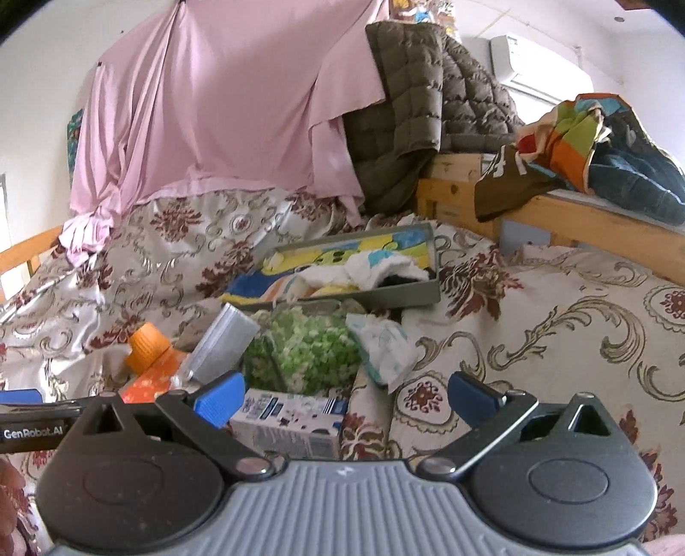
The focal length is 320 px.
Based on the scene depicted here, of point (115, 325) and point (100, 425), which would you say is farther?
point (115, 325)

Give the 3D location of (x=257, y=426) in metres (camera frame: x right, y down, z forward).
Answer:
(-0.084, 0.121, 0.274)

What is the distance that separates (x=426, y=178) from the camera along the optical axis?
0.79 metres

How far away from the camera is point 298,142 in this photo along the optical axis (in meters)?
1.05

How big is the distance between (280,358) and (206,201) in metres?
0.65

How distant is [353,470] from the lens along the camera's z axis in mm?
56

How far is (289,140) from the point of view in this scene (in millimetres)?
1055

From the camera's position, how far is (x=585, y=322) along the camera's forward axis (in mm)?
238

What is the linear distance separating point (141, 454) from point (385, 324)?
0.976 feet

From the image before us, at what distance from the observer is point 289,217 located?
0.76 m

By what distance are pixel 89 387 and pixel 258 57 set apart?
4.044 feet

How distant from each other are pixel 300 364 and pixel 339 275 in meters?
0.20

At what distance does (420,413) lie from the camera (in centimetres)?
26.7

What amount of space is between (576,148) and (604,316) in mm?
297

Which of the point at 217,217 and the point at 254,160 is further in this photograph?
the point at 254,160

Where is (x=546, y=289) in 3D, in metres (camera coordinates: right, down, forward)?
(0.219, -0.008, 0.298)

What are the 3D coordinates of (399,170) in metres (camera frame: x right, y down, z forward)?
(0.144, -0.343, 0.804)

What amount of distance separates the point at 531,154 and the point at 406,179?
420mm

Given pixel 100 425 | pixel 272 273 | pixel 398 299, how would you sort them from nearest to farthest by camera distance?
pixel 100 425, pixel 398 299, pixel 272 273

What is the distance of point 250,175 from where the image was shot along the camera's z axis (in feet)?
3.43

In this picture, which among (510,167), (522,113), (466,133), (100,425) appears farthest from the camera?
(522,113)

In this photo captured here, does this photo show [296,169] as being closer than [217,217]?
No

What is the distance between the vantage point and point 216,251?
0.68 m
